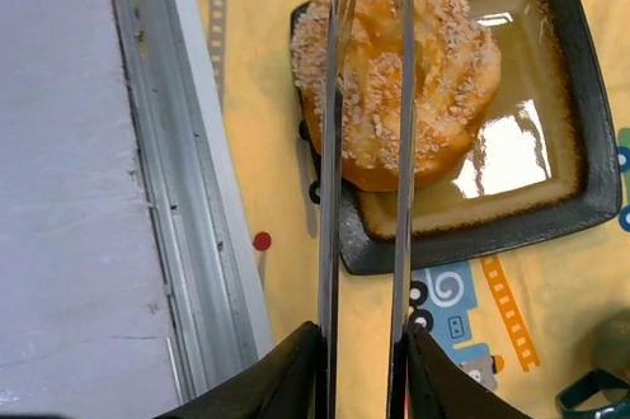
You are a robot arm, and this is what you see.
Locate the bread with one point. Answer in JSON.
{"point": [422, 88]}
